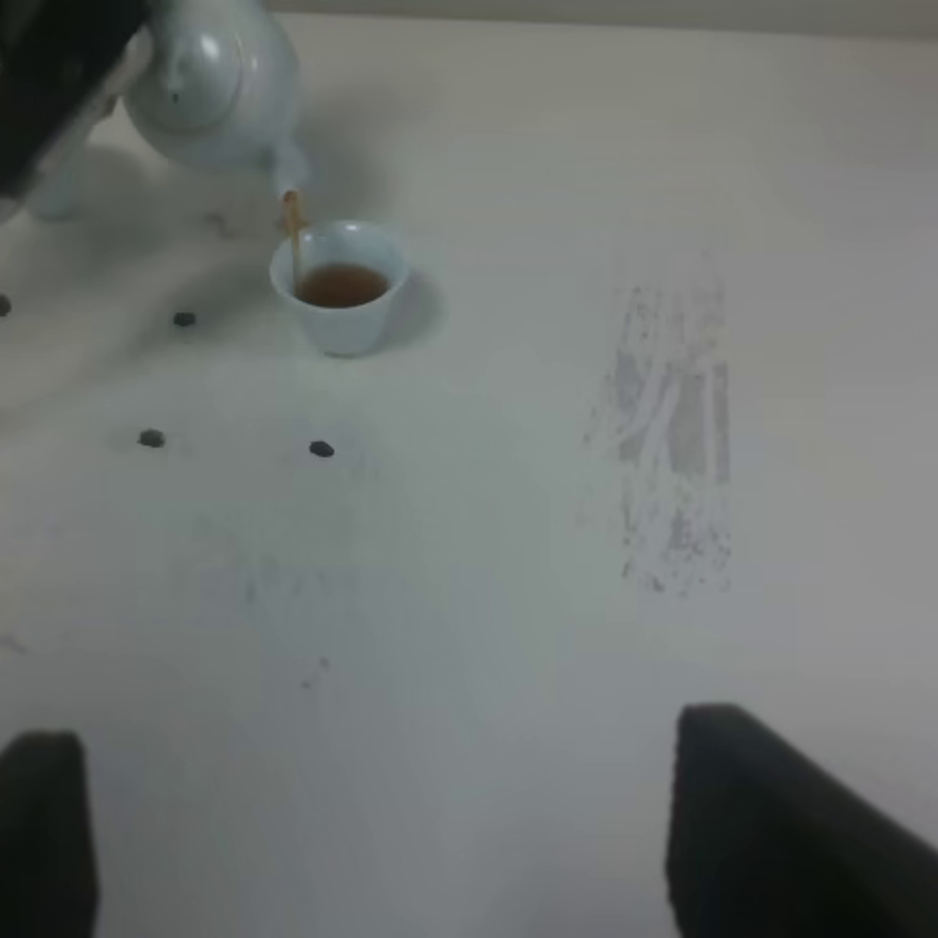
Q1. Would moving the gripper 700 mm in its pointing direction leave it still before the cup at pixel (352, 331)?
A1. nope

